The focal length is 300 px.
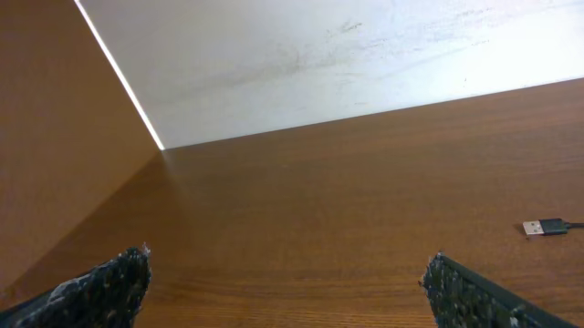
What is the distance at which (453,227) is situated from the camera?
0.996ft

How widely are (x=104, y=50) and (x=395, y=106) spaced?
647 millimetres

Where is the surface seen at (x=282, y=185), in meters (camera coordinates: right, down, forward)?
(-0.016, 0.032, 0.463)

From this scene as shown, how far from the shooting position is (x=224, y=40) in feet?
1.952

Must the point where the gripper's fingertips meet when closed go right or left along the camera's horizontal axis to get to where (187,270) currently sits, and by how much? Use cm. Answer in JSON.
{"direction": "left", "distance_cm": 12.6}

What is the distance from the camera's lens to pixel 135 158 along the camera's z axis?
0.694 metres

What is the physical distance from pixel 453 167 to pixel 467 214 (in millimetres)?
92

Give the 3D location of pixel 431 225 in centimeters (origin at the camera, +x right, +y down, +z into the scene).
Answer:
(14.7, 6.5, 31.4)

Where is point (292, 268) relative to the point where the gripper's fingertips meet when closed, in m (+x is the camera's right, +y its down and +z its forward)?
(0.001, 0.077, 0.221)

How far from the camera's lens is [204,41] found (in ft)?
1.983

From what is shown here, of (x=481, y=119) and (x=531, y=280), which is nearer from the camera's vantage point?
(x=531, y=280)

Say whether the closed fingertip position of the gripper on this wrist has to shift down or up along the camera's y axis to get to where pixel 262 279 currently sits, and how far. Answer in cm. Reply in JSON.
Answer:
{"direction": "down", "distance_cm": 8.8}

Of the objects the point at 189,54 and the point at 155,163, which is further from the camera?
the point at 155,163

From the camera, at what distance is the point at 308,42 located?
0.562 meters

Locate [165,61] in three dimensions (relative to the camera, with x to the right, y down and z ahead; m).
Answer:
(-0.279, -0.227, 0.647)

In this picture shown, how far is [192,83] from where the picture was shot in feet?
2.175

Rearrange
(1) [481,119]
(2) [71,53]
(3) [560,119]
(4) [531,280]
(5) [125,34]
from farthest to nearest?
(5) [125,34]
(2) [71,53]
(1) [481,119]
(3) [560,119]
(4) [531,280]

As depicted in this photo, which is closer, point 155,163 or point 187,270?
point 187,270

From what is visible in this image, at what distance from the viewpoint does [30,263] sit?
18.33 inches

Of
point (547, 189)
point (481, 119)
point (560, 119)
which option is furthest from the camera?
point (481, 119)

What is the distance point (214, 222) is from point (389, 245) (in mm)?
245

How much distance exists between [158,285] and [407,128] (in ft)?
1.440

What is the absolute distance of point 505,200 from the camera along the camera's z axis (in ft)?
1.029

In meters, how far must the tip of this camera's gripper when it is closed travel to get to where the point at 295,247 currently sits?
0.253

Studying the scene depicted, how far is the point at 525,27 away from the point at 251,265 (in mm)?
560

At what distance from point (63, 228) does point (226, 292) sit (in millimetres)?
395

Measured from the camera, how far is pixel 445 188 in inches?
14.00
